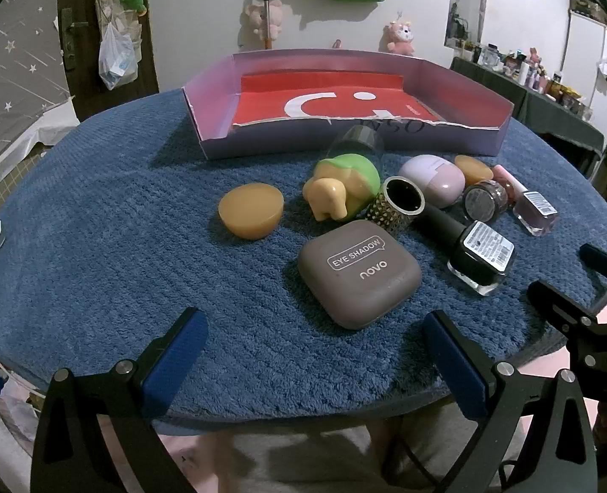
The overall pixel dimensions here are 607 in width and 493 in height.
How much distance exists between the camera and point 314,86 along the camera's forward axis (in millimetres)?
346

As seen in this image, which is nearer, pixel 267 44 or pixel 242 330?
pixel 242 330

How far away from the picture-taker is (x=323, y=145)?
206 millimetres

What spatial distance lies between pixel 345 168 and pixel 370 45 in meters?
1.527

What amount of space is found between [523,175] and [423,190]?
6.88 inches

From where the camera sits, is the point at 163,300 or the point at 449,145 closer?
the point at 163,300

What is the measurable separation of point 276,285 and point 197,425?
8.0 cm

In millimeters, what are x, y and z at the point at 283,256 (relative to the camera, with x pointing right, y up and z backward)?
(-11, -5, -139)

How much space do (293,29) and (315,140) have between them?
1379 mm

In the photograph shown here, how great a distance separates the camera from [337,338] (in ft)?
0.356

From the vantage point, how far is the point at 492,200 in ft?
0.452

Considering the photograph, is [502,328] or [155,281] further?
[155,281]

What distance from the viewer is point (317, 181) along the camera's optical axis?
5.48 inches

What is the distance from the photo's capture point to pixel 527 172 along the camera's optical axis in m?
0.212

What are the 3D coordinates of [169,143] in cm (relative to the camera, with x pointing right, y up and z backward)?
(-14.6, 11.0, -24.0)

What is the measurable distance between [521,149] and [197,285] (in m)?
0.413

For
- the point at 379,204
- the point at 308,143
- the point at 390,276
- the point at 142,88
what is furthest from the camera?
the point at 142,88

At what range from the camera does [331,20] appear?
3.342 feet

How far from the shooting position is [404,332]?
4.26 inches

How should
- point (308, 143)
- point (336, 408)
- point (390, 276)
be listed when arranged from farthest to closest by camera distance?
1. point (308, 143)
2. point (390, 276)
3. point (336, 408)

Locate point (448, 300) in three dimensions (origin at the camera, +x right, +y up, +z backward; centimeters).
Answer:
(7.4, -2.8, -11.8)

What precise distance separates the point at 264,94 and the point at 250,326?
0.337 metres

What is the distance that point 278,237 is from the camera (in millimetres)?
148
